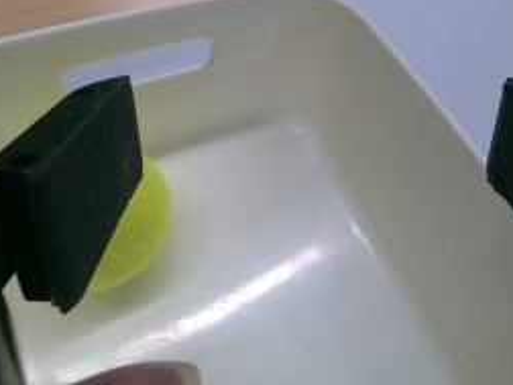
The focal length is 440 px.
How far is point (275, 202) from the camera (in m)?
0.247
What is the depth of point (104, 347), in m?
0.198
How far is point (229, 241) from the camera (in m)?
0.232
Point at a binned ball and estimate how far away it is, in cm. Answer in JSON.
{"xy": [131, 227], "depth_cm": 18.3}
